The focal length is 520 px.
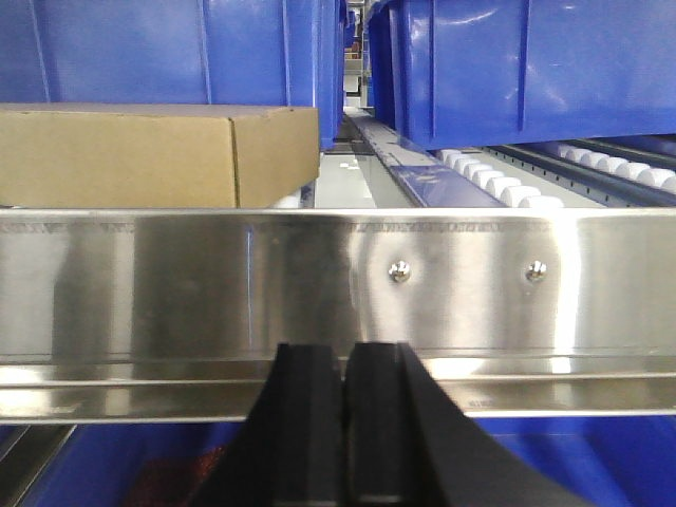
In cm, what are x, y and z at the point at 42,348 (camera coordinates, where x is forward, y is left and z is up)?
(21.4, 12.0, -4.6)

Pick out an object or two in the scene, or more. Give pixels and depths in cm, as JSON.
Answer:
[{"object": "cardboard box", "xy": [160, 155], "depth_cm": 25.5}]

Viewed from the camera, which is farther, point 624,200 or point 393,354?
point 624,200

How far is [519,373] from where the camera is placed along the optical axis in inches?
8.74

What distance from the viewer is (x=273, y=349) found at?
21.4cm

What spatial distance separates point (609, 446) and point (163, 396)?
86.9cm

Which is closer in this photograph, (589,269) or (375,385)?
(375,385)

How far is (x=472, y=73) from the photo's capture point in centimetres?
57.7

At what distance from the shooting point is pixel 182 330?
213 mm

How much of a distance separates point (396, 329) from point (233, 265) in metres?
0.071

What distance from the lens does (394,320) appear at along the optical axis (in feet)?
0.698

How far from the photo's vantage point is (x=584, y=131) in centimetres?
60.2

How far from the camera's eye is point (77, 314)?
0.692ft

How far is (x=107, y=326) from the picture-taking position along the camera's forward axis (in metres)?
0.212

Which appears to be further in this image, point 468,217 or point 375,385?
point 468,217

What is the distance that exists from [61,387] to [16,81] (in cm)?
31.9

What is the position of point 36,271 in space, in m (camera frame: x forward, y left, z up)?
(0.207, 0.119, -0.014)

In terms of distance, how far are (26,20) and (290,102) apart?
21.5cm
